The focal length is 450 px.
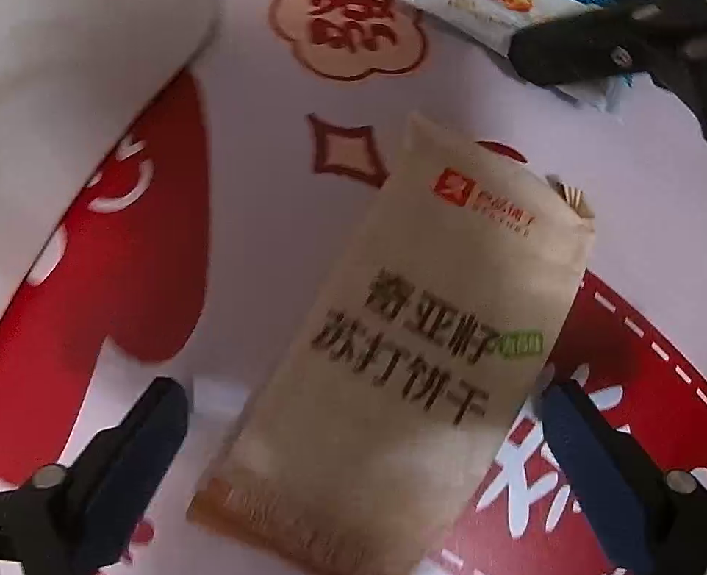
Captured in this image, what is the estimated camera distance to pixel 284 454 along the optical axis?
0.10 metres

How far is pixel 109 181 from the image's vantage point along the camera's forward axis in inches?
4.97

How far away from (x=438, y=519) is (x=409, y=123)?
10.3 cm

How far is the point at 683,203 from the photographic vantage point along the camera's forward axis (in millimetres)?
119

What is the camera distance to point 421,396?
0.10 m

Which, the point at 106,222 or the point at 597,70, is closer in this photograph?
the point at 597,70

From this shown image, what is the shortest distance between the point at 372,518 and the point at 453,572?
1.47 inches

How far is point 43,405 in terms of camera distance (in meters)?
0.12

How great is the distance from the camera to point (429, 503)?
100 mm

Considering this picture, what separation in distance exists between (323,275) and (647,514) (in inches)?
3.76

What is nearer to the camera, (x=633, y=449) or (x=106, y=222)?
(x=633, y=449)

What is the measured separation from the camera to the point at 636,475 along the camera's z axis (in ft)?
0.23

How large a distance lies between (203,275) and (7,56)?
0.258 ft

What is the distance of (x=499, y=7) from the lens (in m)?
0.11

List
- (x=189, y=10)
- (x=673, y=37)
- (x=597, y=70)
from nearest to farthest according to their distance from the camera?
1. (x=673, y=37)
2. (x=597, y=70)
3. (x=189, y=10)

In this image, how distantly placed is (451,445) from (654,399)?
0.07 metres

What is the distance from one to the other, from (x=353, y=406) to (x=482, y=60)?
0.358 ft

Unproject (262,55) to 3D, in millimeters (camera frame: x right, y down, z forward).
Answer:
(-30, -73, 129)

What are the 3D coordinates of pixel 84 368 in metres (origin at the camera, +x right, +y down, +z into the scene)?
(-0.082, 0.026, 0.120)

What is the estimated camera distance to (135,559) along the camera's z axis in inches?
4.47

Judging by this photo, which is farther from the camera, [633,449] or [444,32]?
[444,32]

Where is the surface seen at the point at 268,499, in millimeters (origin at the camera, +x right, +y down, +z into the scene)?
(-21, 53, 103)

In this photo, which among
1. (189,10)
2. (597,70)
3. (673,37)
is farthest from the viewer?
(189,10)
